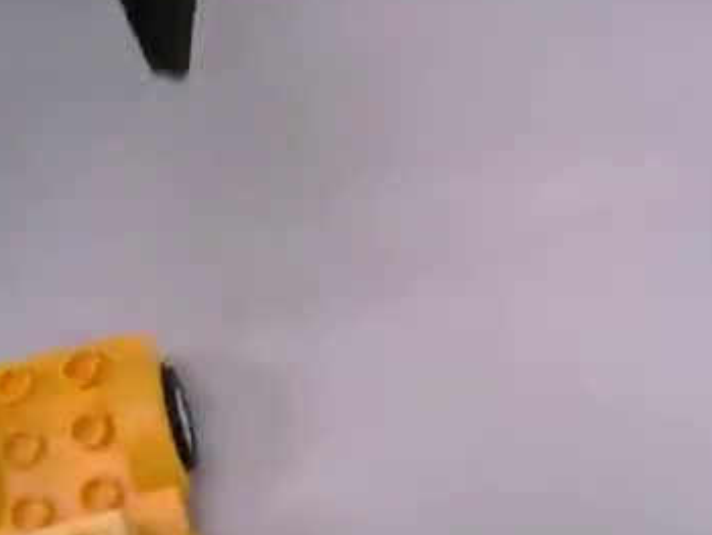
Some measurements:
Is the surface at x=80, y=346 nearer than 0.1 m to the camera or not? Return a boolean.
False

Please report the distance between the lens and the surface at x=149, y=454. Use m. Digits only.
0.183

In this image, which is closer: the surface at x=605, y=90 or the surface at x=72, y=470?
surface at x=72, y=470

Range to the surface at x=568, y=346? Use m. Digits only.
0.226

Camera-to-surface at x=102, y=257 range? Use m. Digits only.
0.236

